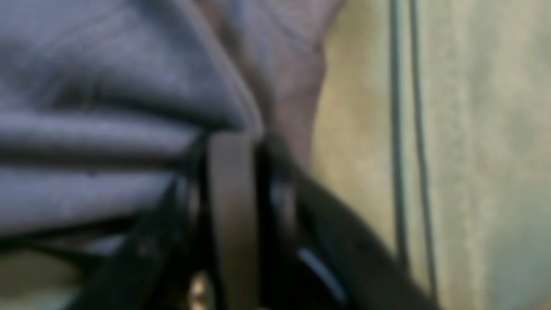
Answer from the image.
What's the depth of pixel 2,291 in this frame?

I'd say 126 millimetres.

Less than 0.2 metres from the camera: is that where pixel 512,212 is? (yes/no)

Yes.

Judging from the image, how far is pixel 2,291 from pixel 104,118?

Just about 54 millimetres.

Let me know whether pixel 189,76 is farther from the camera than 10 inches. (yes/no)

No.

